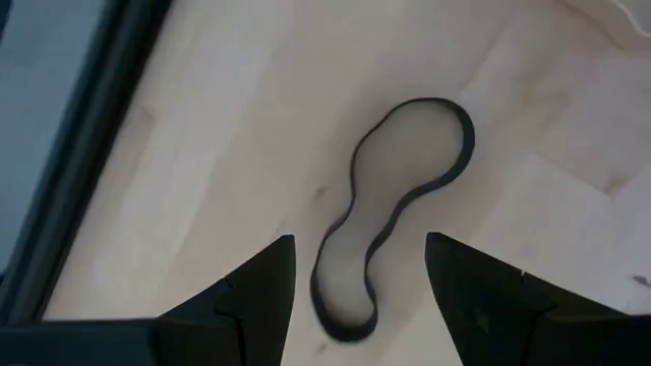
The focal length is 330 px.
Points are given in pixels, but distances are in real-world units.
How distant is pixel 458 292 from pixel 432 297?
0.381 feet

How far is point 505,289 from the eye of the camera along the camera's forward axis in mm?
67

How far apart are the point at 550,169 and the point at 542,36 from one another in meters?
0.067

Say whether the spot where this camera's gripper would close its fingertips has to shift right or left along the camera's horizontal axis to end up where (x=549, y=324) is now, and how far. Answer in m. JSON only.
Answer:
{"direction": "right", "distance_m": 0.027}

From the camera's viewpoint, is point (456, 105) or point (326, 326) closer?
point (456, 105)

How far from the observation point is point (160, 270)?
0.712 feet

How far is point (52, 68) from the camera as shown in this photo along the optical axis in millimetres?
209

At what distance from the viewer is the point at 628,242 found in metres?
0.170

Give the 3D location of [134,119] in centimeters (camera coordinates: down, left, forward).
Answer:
(-4.1, 12.0, 20.2)

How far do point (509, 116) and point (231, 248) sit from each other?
17.5cm

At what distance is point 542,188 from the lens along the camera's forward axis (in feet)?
0.564

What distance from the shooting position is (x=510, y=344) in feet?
0.213

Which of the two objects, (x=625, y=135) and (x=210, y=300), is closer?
(x=210, y=300)

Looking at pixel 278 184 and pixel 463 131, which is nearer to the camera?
pixel 463 131

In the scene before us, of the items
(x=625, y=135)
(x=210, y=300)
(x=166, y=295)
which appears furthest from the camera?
(x=166, y=295)

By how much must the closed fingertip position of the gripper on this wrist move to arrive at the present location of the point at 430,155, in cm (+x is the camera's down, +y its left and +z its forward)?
(-3.6, -4.5, 6.8)

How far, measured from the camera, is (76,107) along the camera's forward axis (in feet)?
0.661

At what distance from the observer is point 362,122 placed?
0.181m

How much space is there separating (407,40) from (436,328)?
6.44 inches

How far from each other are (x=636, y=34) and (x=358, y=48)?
0.129 m

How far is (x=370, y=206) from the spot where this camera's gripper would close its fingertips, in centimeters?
8.0

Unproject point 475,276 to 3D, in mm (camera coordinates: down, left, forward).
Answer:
(21, -34, 76)

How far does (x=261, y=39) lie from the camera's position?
18.2 cm

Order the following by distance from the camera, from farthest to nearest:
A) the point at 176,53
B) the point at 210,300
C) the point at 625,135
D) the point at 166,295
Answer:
the point at 166,295 → the point at 176,53 → the point at 625,135 → the point at 210,300

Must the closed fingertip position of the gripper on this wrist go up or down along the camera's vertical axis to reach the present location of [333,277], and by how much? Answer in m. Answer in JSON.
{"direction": "down", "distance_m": 0.036}

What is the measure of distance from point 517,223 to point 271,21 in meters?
0.173

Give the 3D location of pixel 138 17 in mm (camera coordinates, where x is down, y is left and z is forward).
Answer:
(-93, 105, 180)
